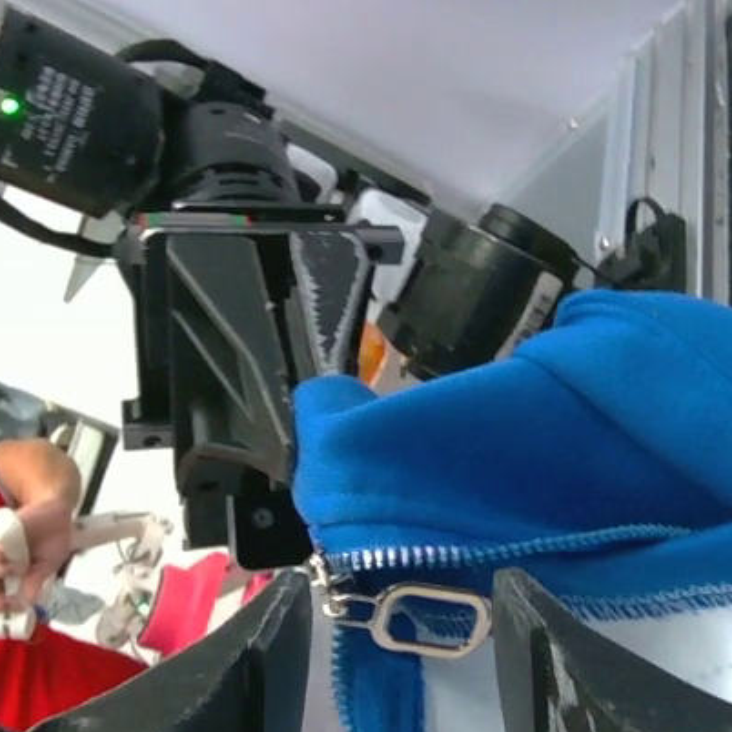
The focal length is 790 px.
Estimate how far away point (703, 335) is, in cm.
17.5
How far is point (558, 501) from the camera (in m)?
0.173
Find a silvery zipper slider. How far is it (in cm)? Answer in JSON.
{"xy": [341, 598], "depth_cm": 14.9}
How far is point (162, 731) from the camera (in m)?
0.065
